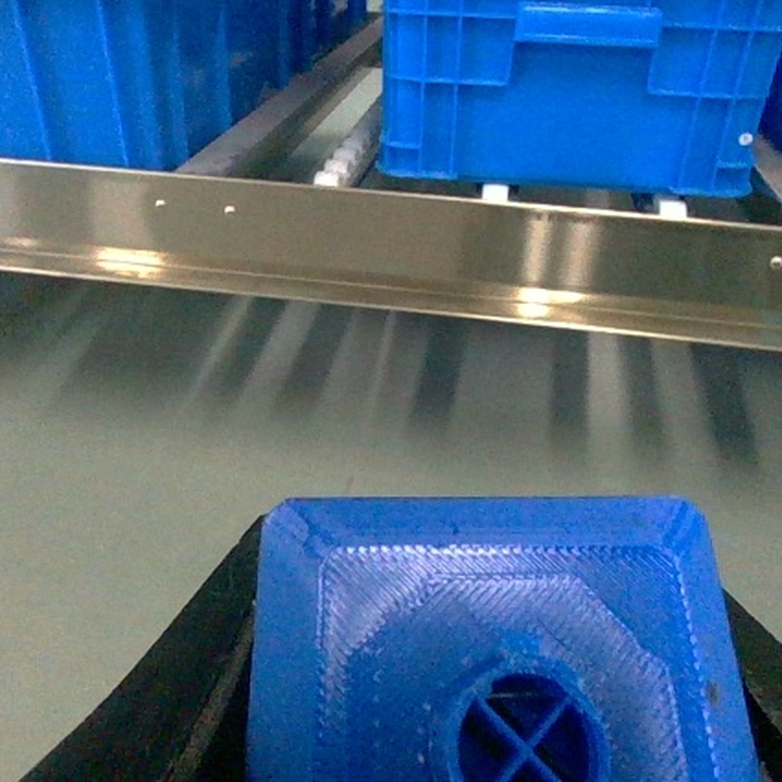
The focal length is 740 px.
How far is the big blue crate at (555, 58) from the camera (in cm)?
58.7
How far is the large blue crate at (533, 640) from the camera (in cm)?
6.6
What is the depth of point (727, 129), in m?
0.608
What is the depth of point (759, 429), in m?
0.913
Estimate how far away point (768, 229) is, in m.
0.545
